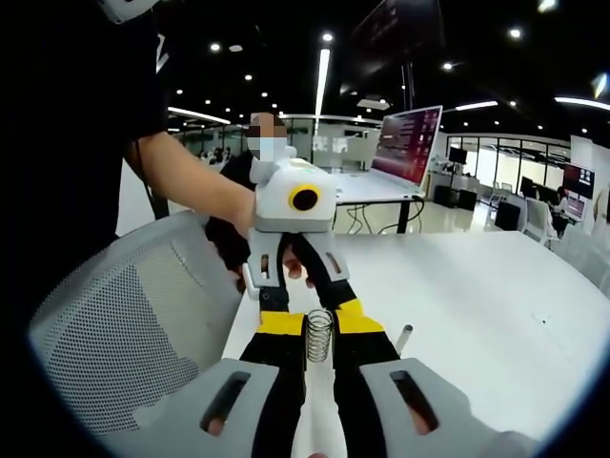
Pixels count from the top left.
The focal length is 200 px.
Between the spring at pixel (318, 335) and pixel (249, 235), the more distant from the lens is pixel (249, 235).
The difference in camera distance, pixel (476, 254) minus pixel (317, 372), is 27 cm.
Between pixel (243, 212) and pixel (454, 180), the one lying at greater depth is pixel (454, 180).
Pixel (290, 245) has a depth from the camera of 21 cm.
